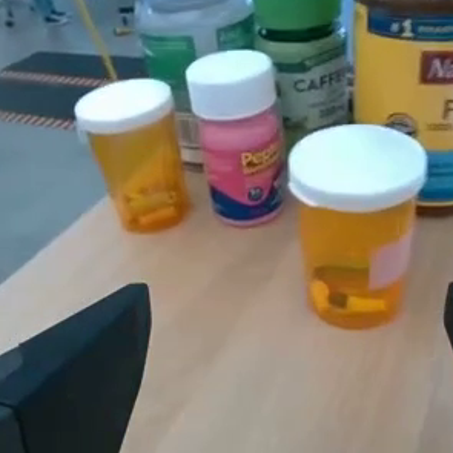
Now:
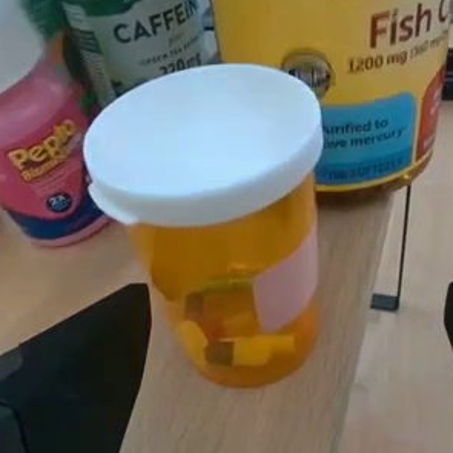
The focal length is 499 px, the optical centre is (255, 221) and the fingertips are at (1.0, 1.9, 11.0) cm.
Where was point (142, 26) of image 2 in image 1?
[314, 82]
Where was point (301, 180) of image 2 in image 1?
[411, 196]
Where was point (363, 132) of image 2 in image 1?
[437, 169]
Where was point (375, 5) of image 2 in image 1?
[448, 94]
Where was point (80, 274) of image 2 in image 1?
[255, 248]
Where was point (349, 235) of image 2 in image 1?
[425, 238]
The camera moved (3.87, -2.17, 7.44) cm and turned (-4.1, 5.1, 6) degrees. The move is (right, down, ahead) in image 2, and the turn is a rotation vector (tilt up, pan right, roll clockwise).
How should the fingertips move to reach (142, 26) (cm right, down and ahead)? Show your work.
Same point in image 1: (314, 82)
Lens distortion: small
Corrected for the turn = (314, 82) rotated by (4.1, -5.1, -6) degrees = (253, 40)
Parallax in x = 253 - 142 = 111 px
Pixels from centre = 253 - 255 = -2 px
Depth = (focal length × move right - pixels from centre × move ahead) / parallax = (499 × 3.87 - (-2) × 7.44) / 111 = (1931.13 - (-14.88)) / 111 = 1946.01 / 111 = 17.5 cm
Right of the camera = (x - centre x) × depth / focal length = (142 - 255) × 17.5 / 499 = -4.0 cm
Down from the camera = (y - centre y) × depth / focal length = (26 - 221) × 17.5 / 499 = -6.8 cm
From the fingertips = (right, down, depth) - fingertips = (-4.0, -6.8, 17.5) - (1.0, 1.9, 11.0) = (-5.0, -8.7, 6.5) cm
Between the fingers? no
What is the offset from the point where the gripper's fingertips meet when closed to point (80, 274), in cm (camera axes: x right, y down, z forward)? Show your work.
Same point in image 1: (255, 248)
Lens distortion: small
Corrected for the turn = (255, 248) rotated by (4.1, -5.1, -6) degrees = (212, 215)
Parallax in x = 212 - 80 = 132 px
Pixels from centre = 212 - 255 = -43 px
Depth = (focal length × move right - pixels from centre × move ahead) / parallax = (499 × 3.87 - (-43) × 7.44) / 132 = (1931.13 - (-319.92)) / 132 = 2251.05 / 132 = 17.1 cm
Right of the camera = (x - centre x) × depth / focal length = (80 - 255) × 17.1 / 499 = -6.0 cm
Down from the camera = (y - centre y) × depth / focal length = (274 - 221) × 17.1 / 499 = 1.8 cm
From the fingertips = (right, down, depth) - fingertips = (-6.0, 1.8, 17.1) - (1.0, 1.9, 11.0) = (-7.0, -0.1, 6.1) cm
Between the fingers? no
